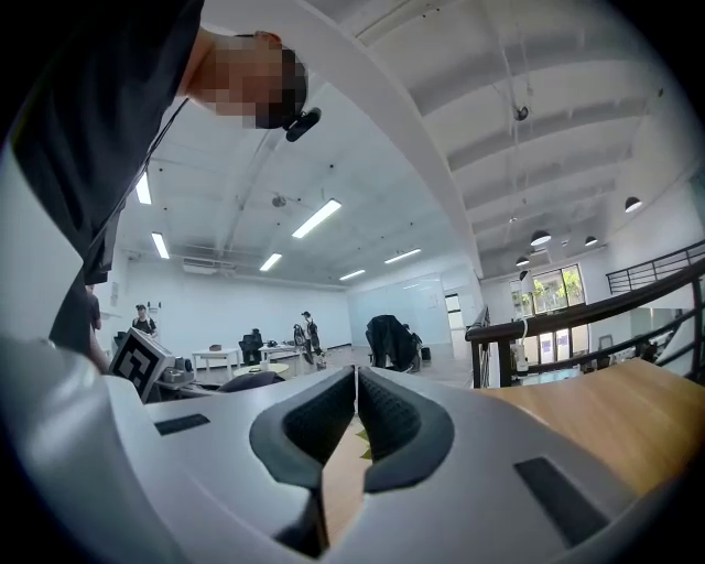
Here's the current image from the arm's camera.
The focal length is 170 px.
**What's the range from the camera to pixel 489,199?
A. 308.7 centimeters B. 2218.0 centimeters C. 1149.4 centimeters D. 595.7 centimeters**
A.

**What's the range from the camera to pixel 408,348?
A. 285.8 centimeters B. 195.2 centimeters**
B.

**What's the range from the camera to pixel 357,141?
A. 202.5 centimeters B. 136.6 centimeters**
A.

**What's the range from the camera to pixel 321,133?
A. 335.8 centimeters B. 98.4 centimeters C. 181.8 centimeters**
C.

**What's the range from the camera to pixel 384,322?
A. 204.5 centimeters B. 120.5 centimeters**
A.

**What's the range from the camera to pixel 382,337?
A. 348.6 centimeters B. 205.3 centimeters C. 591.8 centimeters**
B.

